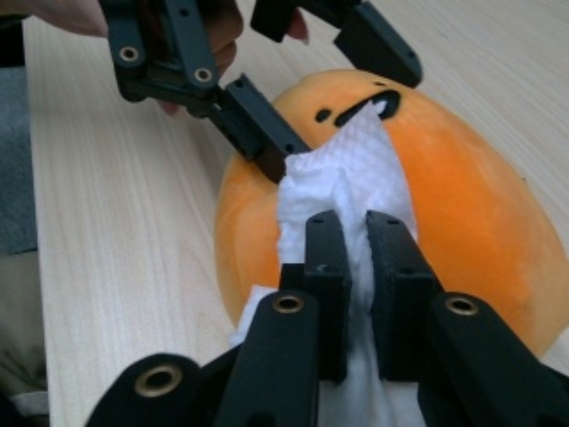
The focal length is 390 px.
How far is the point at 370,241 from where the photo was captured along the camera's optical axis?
92 mm

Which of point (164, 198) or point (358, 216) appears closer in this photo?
point (358, 216)

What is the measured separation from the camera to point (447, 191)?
9.7cm

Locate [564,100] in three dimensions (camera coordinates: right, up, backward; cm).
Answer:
(22.5, 9.1, -29.2)

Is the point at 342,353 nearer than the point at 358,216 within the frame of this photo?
Yes

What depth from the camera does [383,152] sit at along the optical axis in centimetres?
10.3

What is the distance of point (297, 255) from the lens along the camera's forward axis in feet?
0.322

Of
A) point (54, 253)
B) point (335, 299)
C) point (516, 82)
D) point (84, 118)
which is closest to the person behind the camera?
point (335, 299)

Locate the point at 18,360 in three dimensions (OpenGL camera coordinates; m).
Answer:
(-0.173, -0.096, -0.264)

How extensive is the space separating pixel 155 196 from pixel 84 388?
0.105 m

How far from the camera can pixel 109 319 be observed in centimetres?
18.7

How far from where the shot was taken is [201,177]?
0.788 ft

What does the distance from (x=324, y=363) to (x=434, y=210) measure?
0.153 feet

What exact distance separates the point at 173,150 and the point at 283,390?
0.224 metres

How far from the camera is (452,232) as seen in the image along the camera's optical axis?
0.093m

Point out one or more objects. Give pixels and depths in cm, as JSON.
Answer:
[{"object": "white tissue", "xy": [340, 173], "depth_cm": 10.4}]

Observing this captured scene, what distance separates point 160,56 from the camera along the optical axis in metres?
0.134

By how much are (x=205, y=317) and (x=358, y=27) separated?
14.6 cm
